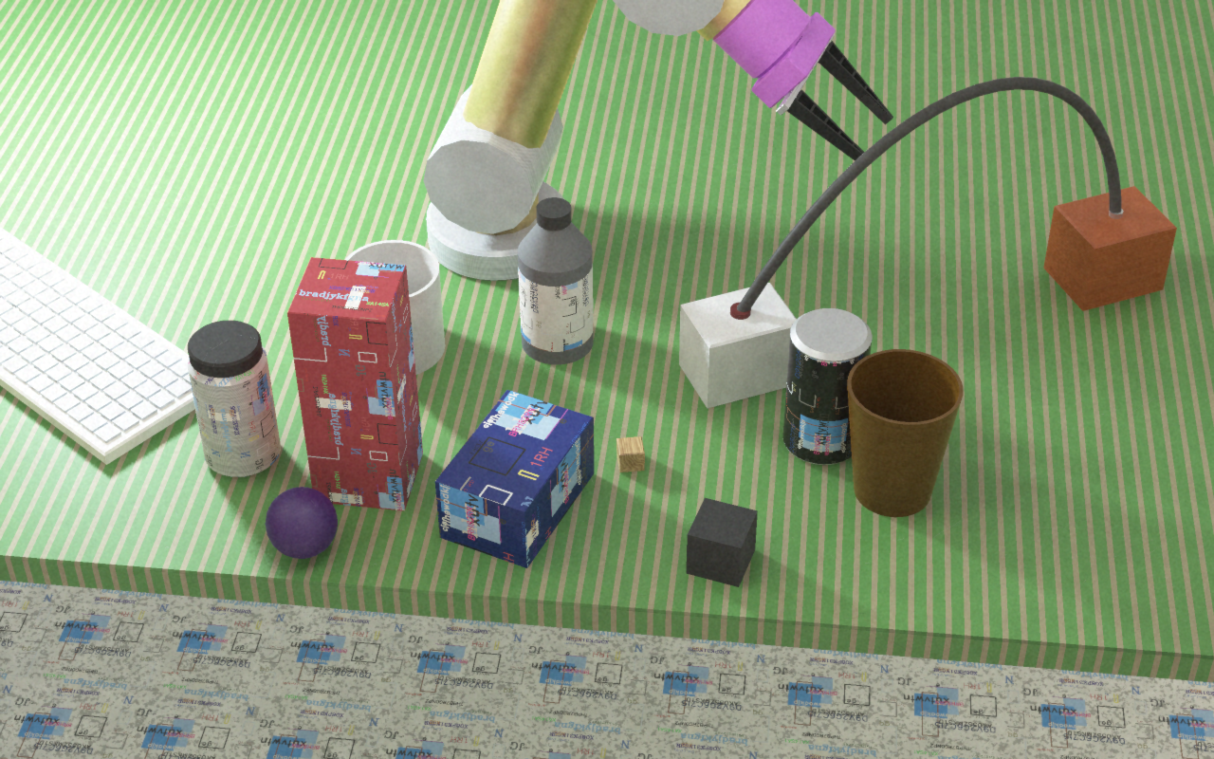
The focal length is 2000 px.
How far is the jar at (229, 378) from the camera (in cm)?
168.4
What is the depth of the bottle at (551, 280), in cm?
172.6
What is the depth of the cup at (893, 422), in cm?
162.2
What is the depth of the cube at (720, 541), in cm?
157.0
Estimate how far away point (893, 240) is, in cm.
190.6
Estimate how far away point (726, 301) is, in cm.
172.4
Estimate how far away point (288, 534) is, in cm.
155.6
